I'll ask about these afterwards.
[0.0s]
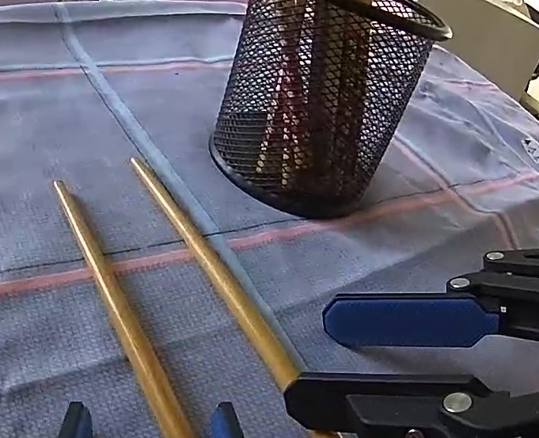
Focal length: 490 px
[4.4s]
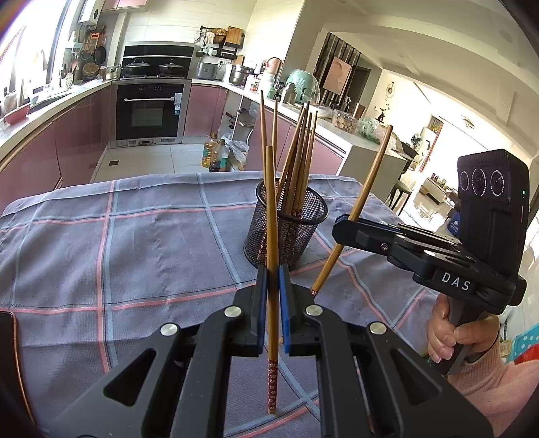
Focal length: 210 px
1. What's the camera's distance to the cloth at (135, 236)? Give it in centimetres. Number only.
23.5
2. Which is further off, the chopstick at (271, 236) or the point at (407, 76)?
point at (407, 76)
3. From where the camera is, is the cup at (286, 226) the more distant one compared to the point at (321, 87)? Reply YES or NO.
NO
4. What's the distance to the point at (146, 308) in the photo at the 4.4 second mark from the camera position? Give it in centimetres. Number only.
17.4
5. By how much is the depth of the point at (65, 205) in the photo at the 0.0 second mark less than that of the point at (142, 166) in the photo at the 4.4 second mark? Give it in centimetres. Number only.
144.5
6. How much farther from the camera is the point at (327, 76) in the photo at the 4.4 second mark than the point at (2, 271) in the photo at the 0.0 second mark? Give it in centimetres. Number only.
278.8
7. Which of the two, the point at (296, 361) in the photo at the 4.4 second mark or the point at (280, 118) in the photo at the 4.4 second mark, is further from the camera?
point at (280, 118) in the photo at the 4.4 second mark
